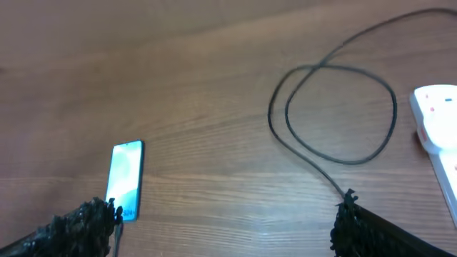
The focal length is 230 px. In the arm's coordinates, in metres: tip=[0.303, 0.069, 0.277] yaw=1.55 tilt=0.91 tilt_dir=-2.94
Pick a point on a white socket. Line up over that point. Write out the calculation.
White socket: at (436, 113)
Going straight down, the gripper lands at: (280, 231)
Offset right in the picture ~ 0.216 m
Offset up in the picture ~ 0.138 m
Picture right, in the arm's axes = (cos(yaw), sin(yaw)) = (cos(1.55), sin(1.55)) = (0.021, 1.000)
Picture up, in the arm's axes = (-sin(yaw), cos(yaw)) = (-1.000, 0.021)
Move = offset right * picture right + offset up * picture up = 0.216 * (0.021, 1.000) + 0.138 * (-1.000, 0.021) = (-0.133, 0.219) m
Target = tip + move = (0.303, 0.069) + (-0.133, 0.219) = (0.170, 0.288) m
Length of the move = sqrt((-0.133)**2 + 0.219**2) = 0.256 m
Already lined up (within 0.02 m)? 0.256 >= 0.02, so no
